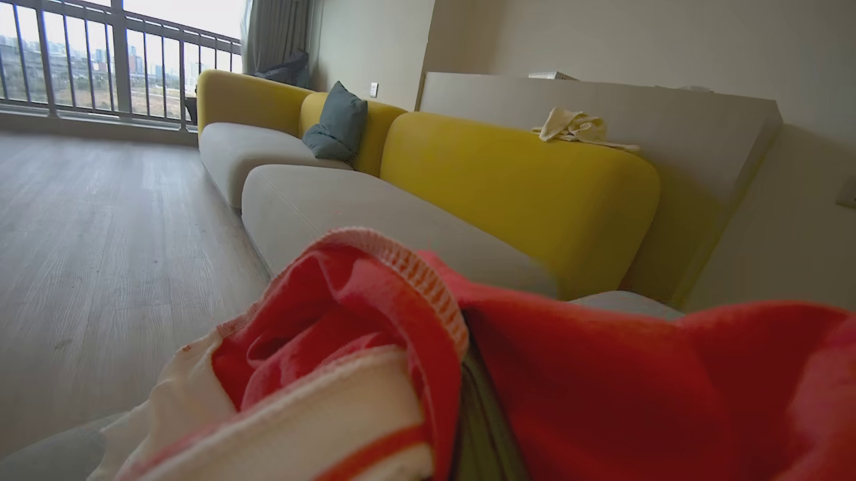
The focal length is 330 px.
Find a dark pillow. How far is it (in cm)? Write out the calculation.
Location: (334, 135)
Endpoints: (322, 158), (358, 98)
Span in pixels = √((358 − 322)² + (158 − 98)²) = 70 px
True span ≈ 32.0 cm
Depth = focal length × true span / span in pixels = 330 × 32.0 / 70 = 150.9 cm
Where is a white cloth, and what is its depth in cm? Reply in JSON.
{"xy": [569, 125], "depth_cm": 95.1}
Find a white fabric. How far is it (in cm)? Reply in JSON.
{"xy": [239, 147], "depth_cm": 141.6}
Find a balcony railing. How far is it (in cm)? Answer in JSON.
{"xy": [96, 59], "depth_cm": 230.6}
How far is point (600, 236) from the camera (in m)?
0.784
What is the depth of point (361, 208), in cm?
90.5
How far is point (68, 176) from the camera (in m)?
1.609
